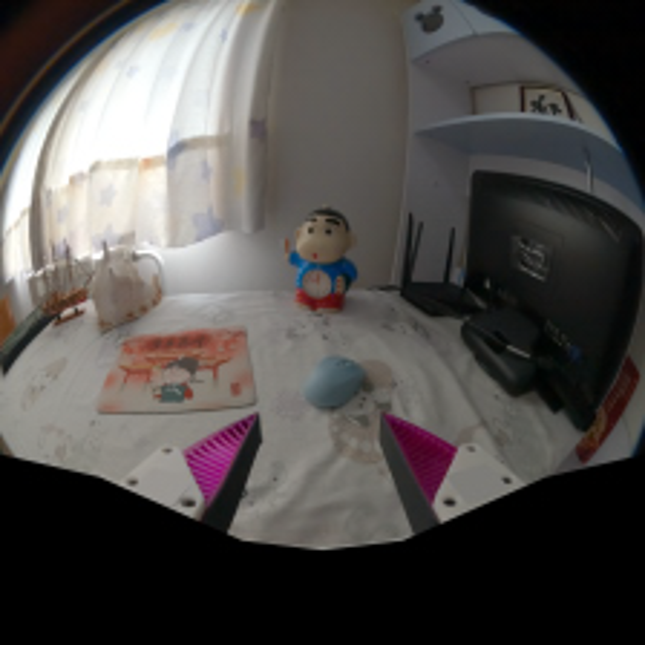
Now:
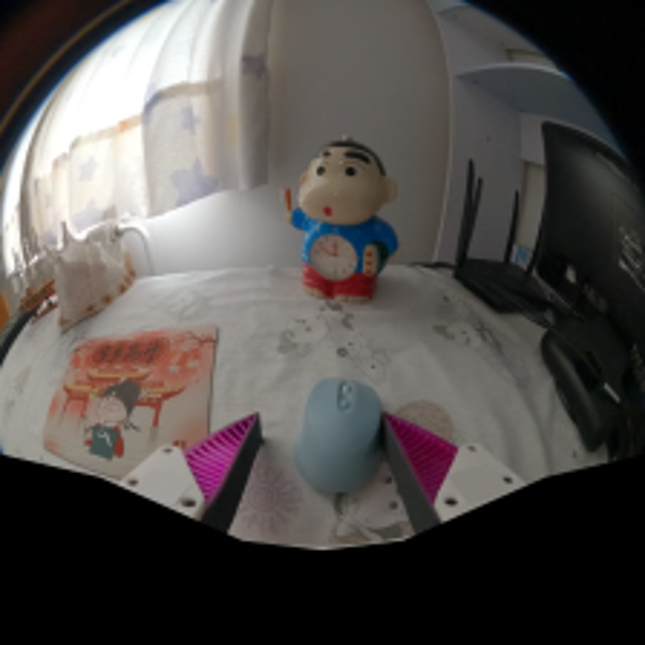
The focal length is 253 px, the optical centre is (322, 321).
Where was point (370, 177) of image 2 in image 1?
[339, 234]
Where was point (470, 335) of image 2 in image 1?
[406, 328]
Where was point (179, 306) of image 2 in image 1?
[211, 315]
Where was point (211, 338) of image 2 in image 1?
[242, 332]
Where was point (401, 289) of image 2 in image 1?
[361, 304]
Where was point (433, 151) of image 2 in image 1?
[389, 199]
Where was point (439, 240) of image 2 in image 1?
[393, 269]
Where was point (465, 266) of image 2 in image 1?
[408, 288]
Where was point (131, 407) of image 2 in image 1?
[193, 371]
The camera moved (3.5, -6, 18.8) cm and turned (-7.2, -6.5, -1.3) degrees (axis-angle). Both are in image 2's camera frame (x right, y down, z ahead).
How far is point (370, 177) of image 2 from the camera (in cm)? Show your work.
In image 1: (339, 234)
Lens distortion: too large to triangulate
Depth ≈ 24.8 cm
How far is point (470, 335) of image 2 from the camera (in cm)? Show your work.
In image 1: (406, 328)
Lens distortion: too large to triangulate
Depth ≈ 29.6 cm
